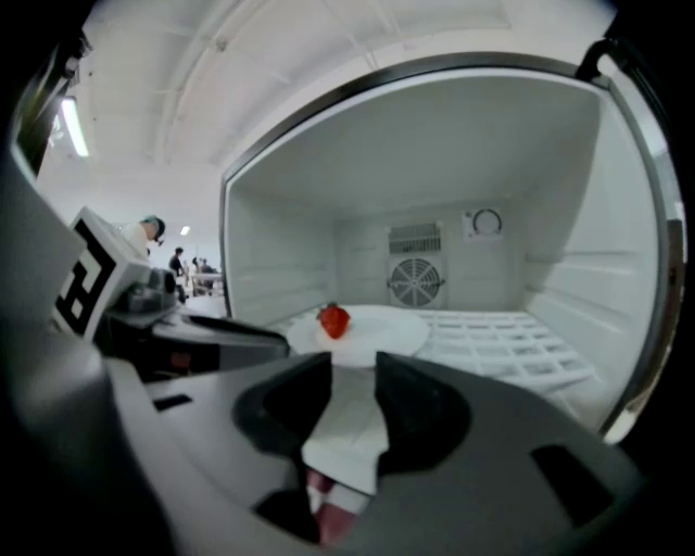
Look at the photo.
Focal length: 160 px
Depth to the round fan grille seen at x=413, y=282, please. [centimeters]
25.9 cm.
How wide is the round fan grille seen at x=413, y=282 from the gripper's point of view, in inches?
3.3 in.
